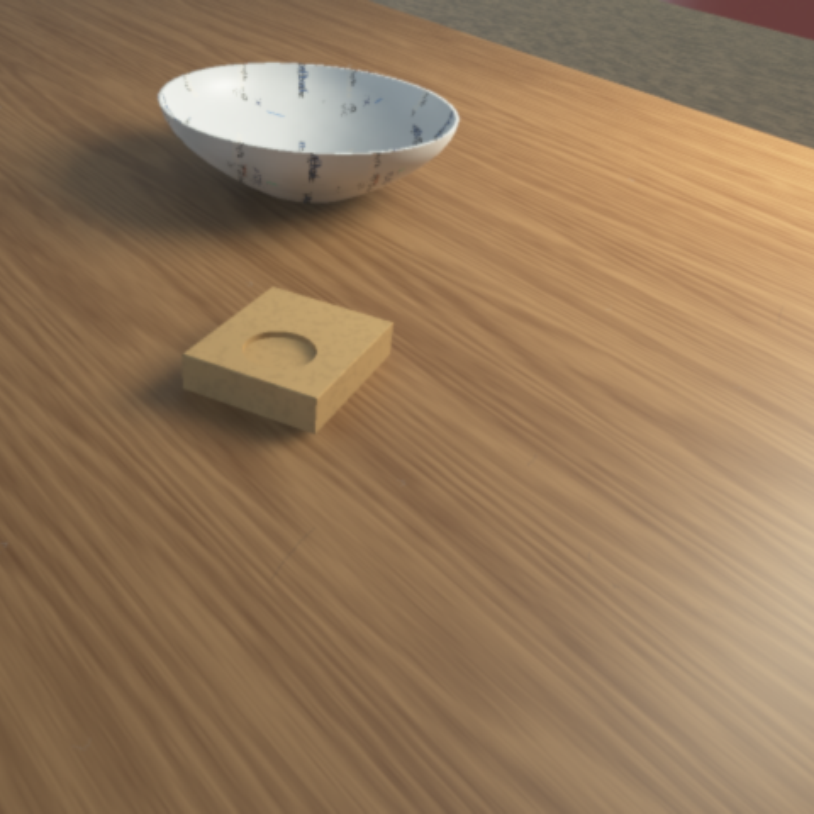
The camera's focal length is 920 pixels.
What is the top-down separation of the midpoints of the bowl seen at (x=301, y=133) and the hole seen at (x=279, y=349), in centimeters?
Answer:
23.5
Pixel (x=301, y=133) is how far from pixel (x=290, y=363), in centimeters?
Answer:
29.5
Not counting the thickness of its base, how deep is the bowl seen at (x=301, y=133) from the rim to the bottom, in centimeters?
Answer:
4.5
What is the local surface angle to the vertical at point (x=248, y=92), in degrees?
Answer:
40
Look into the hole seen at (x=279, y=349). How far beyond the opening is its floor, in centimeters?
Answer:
0.3
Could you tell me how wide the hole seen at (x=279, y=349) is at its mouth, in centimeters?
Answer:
3.1
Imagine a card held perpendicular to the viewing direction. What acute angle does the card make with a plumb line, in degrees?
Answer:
34
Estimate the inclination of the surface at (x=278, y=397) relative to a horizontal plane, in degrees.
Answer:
89
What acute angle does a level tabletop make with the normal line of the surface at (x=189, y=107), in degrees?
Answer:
40
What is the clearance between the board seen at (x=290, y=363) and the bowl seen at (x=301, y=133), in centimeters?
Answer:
9.5
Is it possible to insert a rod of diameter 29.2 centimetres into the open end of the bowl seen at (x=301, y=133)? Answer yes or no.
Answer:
no
